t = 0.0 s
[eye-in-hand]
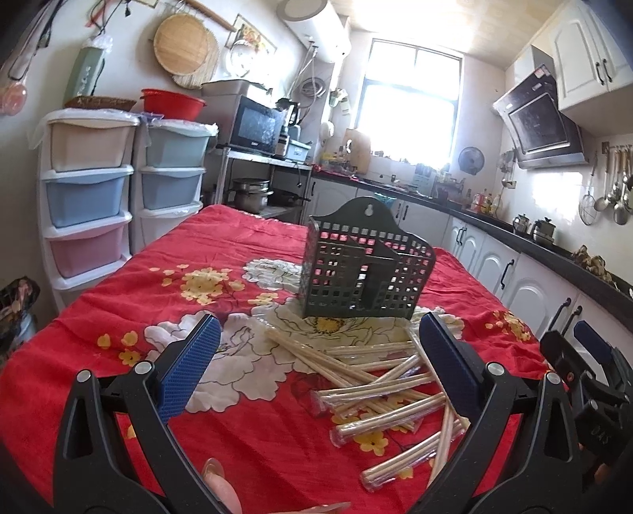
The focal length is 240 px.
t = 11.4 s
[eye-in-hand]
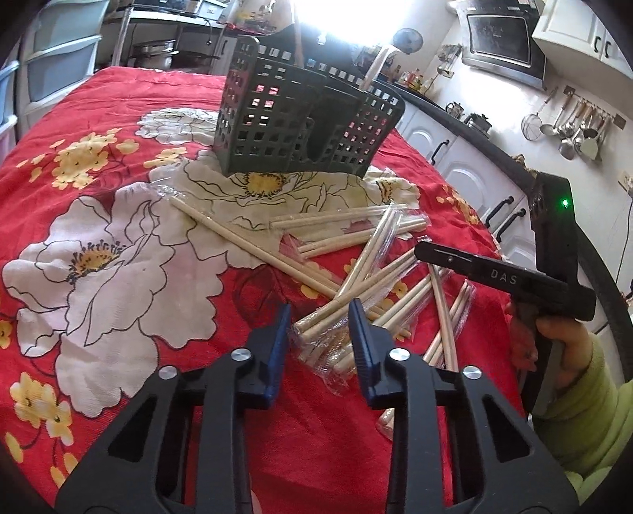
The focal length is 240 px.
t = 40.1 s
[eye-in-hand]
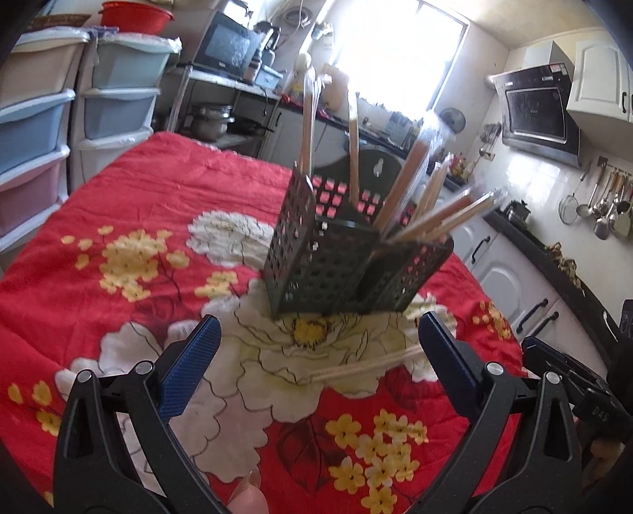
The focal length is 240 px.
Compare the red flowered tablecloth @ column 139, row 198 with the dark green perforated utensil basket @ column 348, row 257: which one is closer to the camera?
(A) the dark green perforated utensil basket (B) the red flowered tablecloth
(A)
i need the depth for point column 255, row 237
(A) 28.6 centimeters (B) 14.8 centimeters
(A)
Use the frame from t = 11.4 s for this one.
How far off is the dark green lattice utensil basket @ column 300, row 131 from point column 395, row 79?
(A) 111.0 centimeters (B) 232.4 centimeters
(B)
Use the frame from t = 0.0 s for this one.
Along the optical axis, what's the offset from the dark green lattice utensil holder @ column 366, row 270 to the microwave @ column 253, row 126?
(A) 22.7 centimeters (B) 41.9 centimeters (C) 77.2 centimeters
(C)
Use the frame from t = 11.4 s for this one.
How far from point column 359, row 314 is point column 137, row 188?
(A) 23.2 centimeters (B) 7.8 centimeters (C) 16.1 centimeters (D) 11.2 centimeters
(C)
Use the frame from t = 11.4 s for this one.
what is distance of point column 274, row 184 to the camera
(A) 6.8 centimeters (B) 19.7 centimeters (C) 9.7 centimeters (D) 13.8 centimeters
(B)
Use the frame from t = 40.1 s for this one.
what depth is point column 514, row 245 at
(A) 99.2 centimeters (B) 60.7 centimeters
(B)
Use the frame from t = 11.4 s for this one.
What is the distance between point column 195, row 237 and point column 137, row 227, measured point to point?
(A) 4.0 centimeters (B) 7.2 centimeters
(A)
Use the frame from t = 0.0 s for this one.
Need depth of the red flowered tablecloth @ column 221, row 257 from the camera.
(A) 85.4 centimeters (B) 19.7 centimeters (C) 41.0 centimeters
(C)
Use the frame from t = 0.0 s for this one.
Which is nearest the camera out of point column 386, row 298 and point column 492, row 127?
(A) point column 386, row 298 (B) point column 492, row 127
(A)
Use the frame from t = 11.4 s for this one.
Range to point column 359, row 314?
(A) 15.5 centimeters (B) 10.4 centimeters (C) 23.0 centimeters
(B)
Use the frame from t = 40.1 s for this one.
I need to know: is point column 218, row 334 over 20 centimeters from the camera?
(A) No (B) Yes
(A)
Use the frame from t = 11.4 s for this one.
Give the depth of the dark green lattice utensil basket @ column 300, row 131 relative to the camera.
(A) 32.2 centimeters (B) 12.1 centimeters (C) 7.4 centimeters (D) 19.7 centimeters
(D)
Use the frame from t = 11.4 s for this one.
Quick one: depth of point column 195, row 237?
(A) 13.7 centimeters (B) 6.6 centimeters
(A)
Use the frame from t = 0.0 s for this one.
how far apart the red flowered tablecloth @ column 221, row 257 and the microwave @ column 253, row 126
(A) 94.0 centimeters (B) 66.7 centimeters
(A)
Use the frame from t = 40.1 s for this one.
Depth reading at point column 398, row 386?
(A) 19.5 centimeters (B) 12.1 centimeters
(A)
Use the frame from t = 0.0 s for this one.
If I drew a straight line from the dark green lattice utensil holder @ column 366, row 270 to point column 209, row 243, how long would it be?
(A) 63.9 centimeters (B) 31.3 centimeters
(B)
